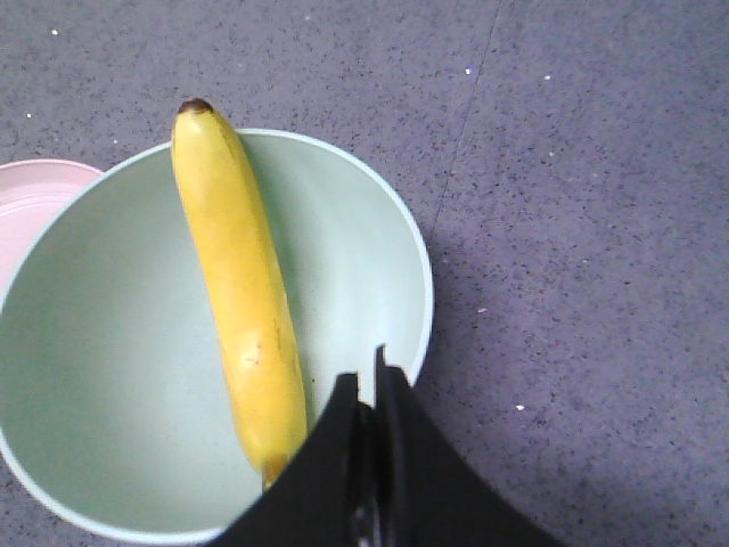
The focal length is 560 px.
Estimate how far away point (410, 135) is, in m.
0.410
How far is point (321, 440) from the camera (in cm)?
8.6
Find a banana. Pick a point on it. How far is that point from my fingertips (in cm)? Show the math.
Where the fingertips would meet: pixel (375, 414), depth ≈ 11.7 cm
Banana: pixel (219, 190), depth ≈ 27.1 cm
Forward = object depth - fingertip depth = 27.1 - 11.7 = 15.4 cm
Right of the fingertips ≈ -7.1 cm
Down from the fingertips ≈ -6.5 cm
Distance = sqrt(forward^2 + right^2 + down^2) = sqrt(15.4^2 + (-7.1)^2 + (-6.5)^2) = 18.2 cm
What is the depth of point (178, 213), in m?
0.317
